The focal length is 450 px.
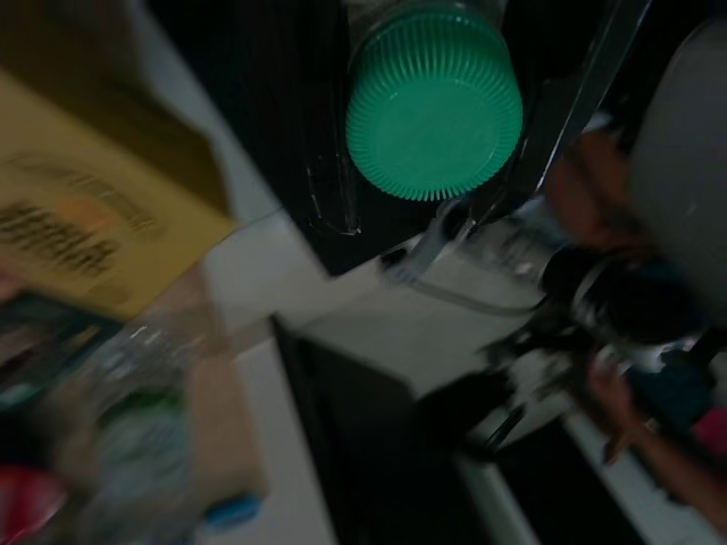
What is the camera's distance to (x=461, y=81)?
2.44 inches

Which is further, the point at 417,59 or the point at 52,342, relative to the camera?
the point at 52,342

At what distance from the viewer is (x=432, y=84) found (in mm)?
63

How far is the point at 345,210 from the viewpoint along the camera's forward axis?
85 mm

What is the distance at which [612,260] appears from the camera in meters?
0.363

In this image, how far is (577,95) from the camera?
6.8 centimetres

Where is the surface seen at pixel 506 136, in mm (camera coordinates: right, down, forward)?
(22, -22, 69)

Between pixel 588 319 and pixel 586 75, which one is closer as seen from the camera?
pixel 586 75

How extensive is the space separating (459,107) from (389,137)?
0.45 inches

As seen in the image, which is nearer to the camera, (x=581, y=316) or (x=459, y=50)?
(x=459, y=50)

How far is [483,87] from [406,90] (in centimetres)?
1.1

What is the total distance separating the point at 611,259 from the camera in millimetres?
366

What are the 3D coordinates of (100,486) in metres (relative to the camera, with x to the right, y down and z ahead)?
(-0.132, 0.103, 0.223)

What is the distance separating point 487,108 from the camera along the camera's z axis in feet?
0.214

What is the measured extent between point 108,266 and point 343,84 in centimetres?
13.5

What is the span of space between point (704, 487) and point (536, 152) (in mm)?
1189

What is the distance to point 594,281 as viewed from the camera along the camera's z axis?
366 millimetres

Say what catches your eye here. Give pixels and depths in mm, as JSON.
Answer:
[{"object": "green cap", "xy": [434, 101], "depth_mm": 64}]
